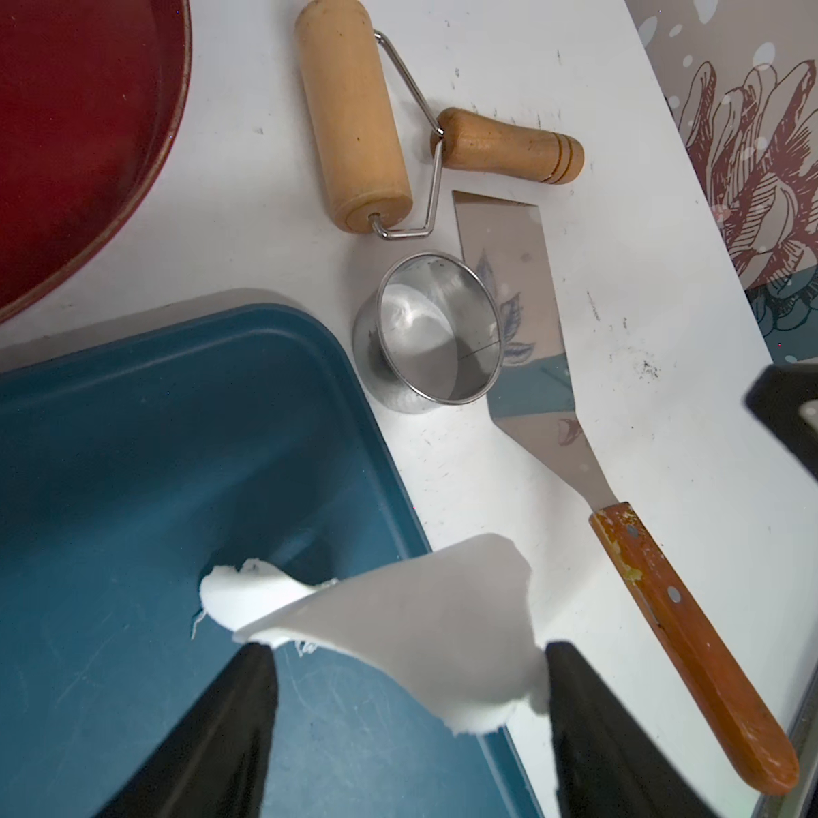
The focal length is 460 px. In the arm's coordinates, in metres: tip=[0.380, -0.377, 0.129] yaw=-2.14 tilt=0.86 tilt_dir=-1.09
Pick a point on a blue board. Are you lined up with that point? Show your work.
Blue board: at (1, 526)
Going straight down, the gripper lands at: (287, 599)
Error right in the picture ≈ -0.091 m
Error up in the picture ≈ 0.026 m
Picture right, in the arm's axes = (cos(yaw), sin(yaw)) = (cos(-2.14), sin(-2.14)) = (-0.539, -0.842)
Picture up, in the arm's axes = (-sin(yaw), cos(yaw)) = (0.842, -0.539)
Move = error right × picture right + error up × picture up = -0.091 × (-0.539, -0.842) + 0.026 × (0.842, -0.539) = (0.071, 0.063) m
Target = tip + move = (0.380, -0.377) + (0.071, 0.063) = (0.451, -0.314) m
Length of the move = √(0.071² + 0.063²) = 0.095 m
Lined up (within 0.02 m)? 0.095 ≥ 0.02, so no
